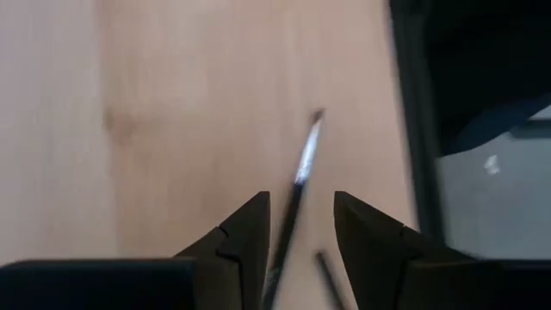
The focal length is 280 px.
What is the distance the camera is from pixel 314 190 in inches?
5.56

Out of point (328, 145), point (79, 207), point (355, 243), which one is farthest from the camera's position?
point (328, 145)

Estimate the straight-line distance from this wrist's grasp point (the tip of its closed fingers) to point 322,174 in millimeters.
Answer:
37

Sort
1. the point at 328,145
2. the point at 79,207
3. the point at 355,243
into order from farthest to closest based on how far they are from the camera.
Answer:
the point at 328,145, the point at 79,207, the point at 355,243

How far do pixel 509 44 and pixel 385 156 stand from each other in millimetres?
116

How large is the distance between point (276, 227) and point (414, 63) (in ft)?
0.40

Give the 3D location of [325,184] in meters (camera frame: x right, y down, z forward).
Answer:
(0.024, 0.014, 0.143)

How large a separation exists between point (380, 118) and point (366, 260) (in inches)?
3.81

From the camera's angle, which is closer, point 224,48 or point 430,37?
point 224,48

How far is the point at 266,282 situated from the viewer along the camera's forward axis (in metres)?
0.13

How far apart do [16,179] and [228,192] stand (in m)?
0.09

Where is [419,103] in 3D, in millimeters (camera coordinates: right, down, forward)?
(81, -31, 158)

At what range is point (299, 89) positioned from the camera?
0.467 feet

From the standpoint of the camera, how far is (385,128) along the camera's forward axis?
15.2 centimetres

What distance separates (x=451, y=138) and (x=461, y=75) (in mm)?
39

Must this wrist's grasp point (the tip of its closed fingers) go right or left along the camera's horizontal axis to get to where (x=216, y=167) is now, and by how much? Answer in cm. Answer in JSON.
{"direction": "left", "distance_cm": 3.9}

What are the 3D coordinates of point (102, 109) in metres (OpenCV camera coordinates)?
(-0.077, -0.021, 0.121)

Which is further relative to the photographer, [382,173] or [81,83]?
[382,173]

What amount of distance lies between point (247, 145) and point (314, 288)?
3.09 inches

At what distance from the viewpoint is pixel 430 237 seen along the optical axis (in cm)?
15.6

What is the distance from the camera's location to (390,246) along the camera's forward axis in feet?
0.21

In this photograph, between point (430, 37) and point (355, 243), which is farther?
point (430, 37)

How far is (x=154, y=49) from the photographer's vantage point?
0.13m

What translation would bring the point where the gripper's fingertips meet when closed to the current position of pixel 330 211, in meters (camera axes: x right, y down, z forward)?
(0.017, 0.009, 0.033)

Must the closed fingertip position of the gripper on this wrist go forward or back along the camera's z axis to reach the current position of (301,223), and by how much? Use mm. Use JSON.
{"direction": "forward", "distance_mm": 29}

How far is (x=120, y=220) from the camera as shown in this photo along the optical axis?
0.12 m

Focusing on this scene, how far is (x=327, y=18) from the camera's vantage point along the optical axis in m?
0.15
